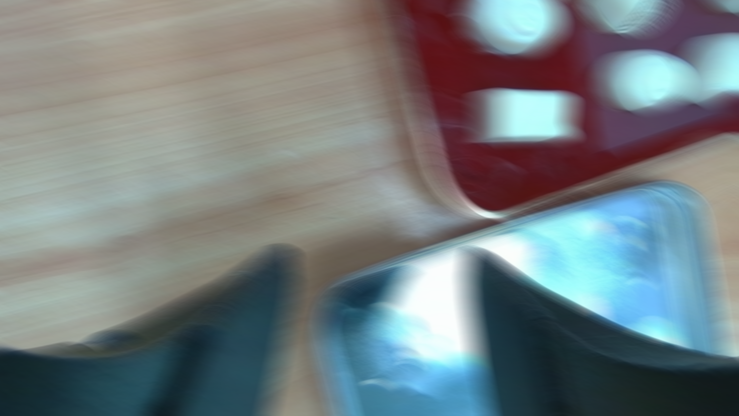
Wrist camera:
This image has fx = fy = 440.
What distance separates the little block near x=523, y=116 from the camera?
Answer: Approx. 0.168 m
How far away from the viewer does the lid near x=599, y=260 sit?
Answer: Approx. 0.200 m
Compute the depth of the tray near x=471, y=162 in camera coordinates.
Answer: Approx. 0.180 m
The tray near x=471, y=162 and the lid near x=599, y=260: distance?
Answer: Approx. 0.081 m
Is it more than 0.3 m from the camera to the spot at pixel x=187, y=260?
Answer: No
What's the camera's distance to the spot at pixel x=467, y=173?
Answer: Approx. 0.179 m
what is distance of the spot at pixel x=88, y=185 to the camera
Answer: Approx. 0.150 m
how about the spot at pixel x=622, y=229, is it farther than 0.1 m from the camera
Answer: Yes
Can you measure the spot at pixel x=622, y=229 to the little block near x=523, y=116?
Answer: Approx. 0.082 m
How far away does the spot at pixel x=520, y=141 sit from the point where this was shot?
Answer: Approx. 0.178 m
